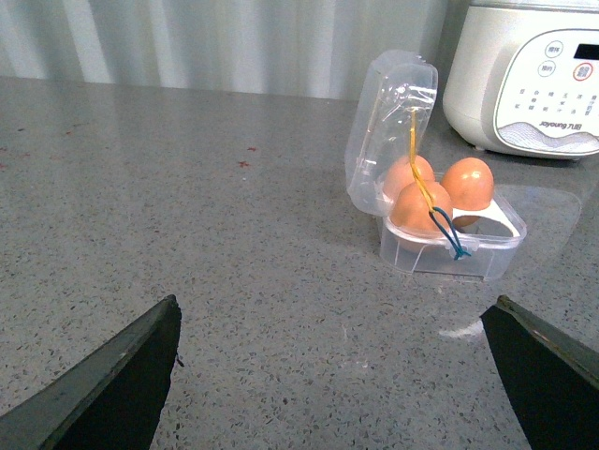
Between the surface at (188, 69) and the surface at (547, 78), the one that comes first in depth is the surface at (547, 78).
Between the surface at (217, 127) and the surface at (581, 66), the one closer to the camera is the surface at (581, 66).
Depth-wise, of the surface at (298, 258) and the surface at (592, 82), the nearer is the surface at (298, 258).
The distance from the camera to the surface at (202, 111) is 60.9 centimeters.
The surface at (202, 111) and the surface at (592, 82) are 52.0 centimeters apart.
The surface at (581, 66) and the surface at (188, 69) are 61.8 centimeters apart.
